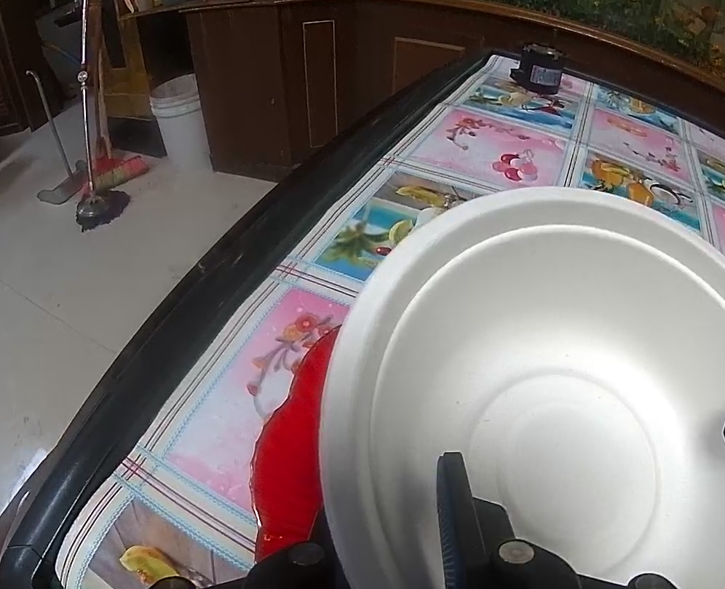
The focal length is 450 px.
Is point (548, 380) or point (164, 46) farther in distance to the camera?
point (164, 46)

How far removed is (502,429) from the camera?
0.133 metres

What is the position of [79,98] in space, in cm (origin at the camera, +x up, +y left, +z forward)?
(163.8, 229.7, 285.0)

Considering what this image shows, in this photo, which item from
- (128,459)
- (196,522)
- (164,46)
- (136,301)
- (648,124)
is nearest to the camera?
(196,522)

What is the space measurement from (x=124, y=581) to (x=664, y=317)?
0.787 feet

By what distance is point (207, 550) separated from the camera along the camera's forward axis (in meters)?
0.161

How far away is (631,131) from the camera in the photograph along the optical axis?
1.482ft

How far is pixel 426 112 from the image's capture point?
0.442 metres

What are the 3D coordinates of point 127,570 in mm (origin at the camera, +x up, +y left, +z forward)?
(-115, 107, 149)

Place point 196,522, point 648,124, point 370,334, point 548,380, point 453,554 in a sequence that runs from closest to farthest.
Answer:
1. point 453,554
2. point 370,334
3. point 548,380
4. point 196,522
5. point 648,124

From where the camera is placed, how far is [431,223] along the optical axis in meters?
0.113

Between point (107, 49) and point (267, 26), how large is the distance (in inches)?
40.73

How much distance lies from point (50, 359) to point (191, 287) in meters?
1.274

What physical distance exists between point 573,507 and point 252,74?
1594 mm

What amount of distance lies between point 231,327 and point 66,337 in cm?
132.5

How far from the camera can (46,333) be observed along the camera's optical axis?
4.073ft

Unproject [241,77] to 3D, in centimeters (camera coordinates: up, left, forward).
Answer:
(77.3, 43.9, 142.3)

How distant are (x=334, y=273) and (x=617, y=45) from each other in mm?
1193

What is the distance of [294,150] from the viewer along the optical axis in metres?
1.584

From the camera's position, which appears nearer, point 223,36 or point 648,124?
point 648,124

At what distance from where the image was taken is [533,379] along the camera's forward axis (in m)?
0.140

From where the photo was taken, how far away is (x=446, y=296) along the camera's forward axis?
0.117m

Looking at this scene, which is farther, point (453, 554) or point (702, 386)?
point (702, 386)
